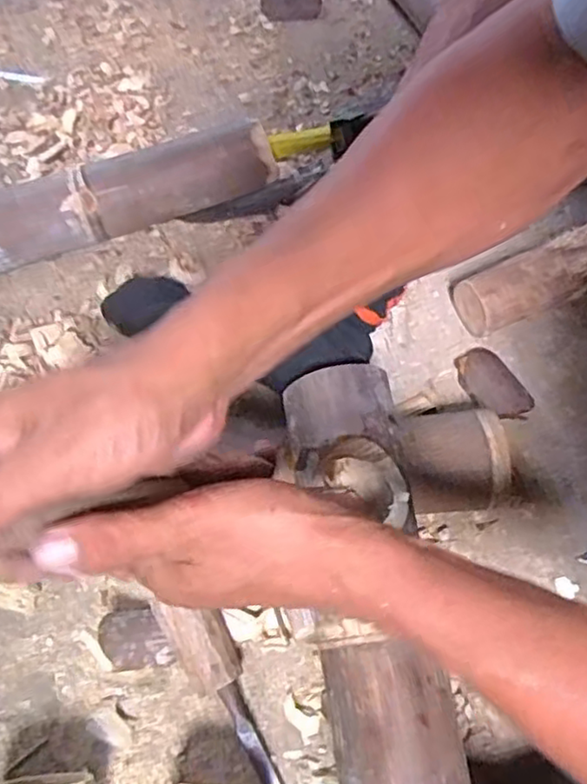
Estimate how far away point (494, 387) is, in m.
0.589
